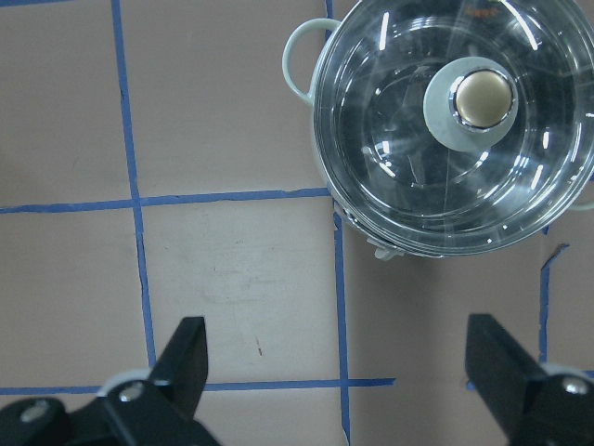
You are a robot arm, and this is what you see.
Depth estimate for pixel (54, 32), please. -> 49.2 cm.
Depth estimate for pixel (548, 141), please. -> 38.1 cm.
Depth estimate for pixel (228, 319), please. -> 52.9 cm.
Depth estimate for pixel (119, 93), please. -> 49.8 cm.
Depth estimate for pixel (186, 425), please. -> 7.9 cm.
